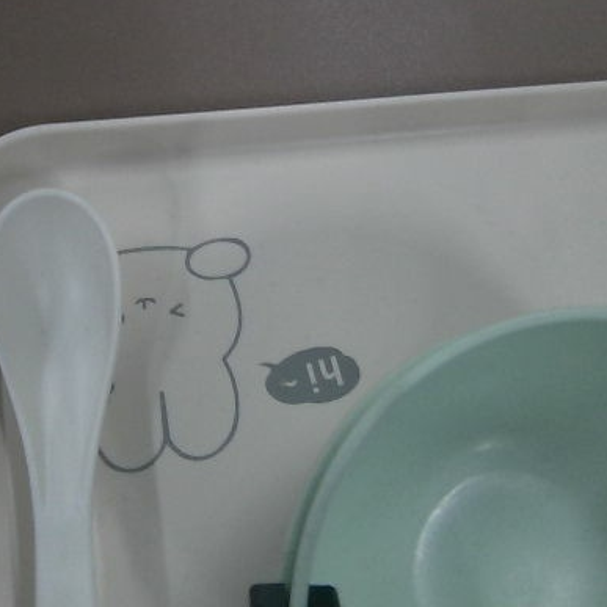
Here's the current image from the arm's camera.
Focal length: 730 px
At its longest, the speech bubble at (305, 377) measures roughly 0.029 m.
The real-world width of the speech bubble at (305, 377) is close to 0.016 m.
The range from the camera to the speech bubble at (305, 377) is 0.216 m.
